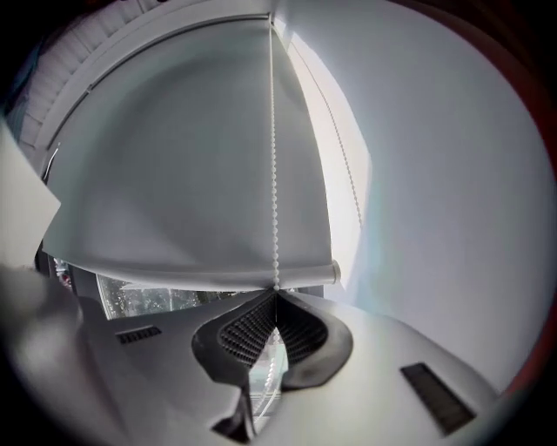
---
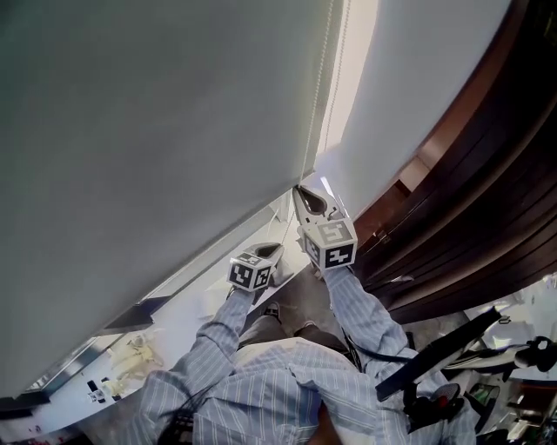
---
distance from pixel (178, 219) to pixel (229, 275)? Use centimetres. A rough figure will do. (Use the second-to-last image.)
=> 8 centimetres
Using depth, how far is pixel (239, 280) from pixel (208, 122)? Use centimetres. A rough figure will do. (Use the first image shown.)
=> 17 centimetres
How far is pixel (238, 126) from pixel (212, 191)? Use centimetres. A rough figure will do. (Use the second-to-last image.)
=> 8 centimetres
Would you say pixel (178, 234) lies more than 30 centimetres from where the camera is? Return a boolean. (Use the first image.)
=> False
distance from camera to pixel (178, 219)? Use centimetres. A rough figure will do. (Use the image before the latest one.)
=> 11 centimetres
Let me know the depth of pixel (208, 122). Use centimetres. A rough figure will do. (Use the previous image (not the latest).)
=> 12 centimetres
